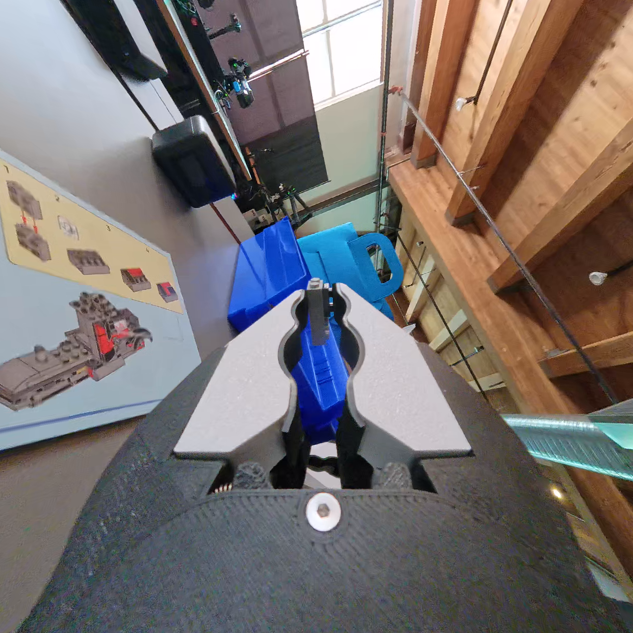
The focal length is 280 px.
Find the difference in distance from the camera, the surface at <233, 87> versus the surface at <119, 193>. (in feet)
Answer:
6.4 ft
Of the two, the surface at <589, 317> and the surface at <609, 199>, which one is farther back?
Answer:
the surface at <589, 317>
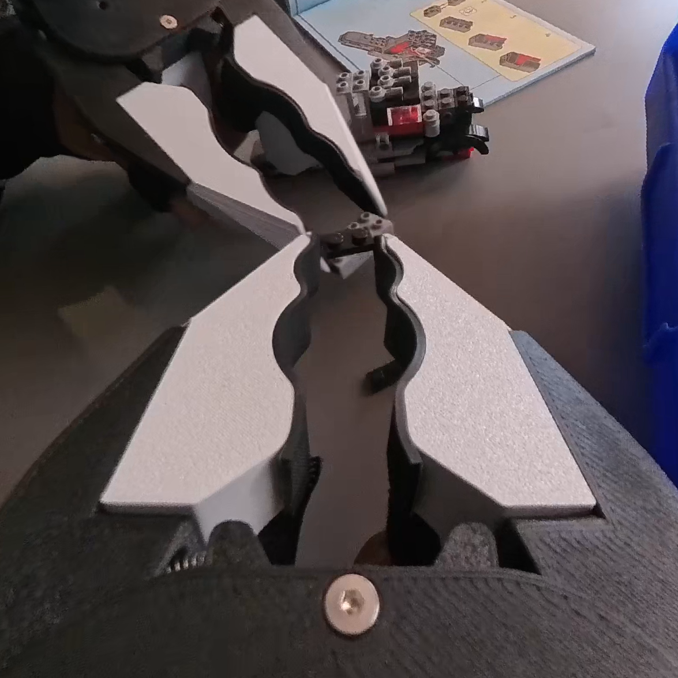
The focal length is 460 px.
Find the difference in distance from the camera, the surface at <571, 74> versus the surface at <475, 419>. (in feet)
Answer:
0.6 ft
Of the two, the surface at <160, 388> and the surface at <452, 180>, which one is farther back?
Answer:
the surface at <452, 180>
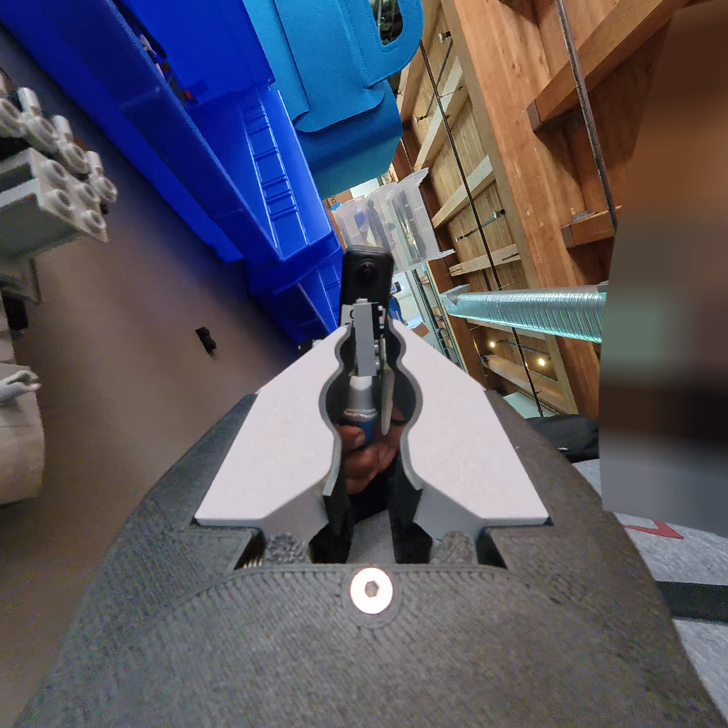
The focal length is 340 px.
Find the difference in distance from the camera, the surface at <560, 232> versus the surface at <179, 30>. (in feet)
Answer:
10.7 ft
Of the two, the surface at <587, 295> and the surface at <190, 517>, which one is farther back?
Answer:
the surface at <587, 295>
